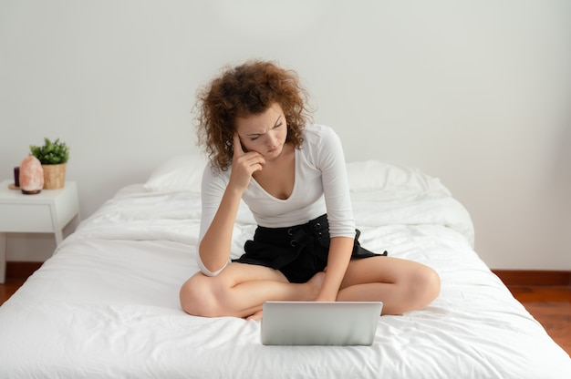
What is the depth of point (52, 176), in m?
2.75
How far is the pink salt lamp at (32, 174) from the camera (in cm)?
262.5
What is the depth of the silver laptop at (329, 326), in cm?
135.3
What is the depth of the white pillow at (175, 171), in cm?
266.2
